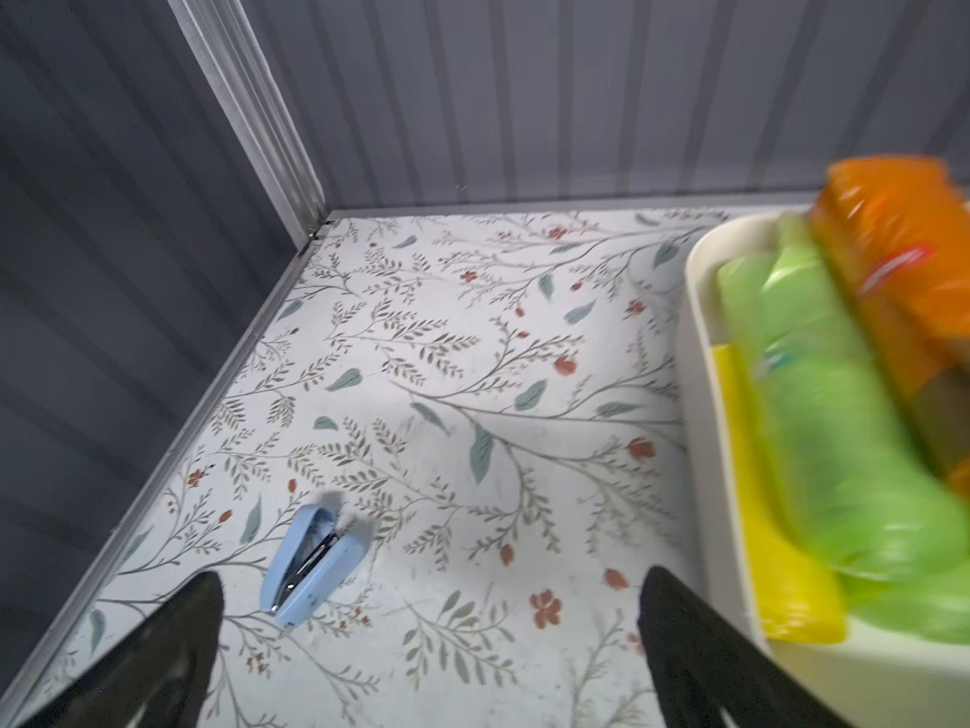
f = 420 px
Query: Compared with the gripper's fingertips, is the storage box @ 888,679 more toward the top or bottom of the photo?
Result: bottom
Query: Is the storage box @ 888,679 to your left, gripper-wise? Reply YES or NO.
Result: NO
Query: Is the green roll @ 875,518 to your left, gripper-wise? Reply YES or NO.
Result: NO
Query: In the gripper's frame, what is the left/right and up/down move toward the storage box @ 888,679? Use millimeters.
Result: right by 193 millimeters, down by 105 millimeters
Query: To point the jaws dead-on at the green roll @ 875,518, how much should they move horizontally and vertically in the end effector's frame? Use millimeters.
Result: right by 153 millimeters, down by 23 millimeters
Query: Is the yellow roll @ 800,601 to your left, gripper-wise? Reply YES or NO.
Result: NO
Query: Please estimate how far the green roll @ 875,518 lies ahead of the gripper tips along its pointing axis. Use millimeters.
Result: 41 millimeters
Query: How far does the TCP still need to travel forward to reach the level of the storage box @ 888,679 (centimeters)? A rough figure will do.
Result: 4 centimeters
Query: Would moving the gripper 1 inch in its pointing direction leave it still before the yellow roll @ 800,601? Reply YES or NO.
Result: YES
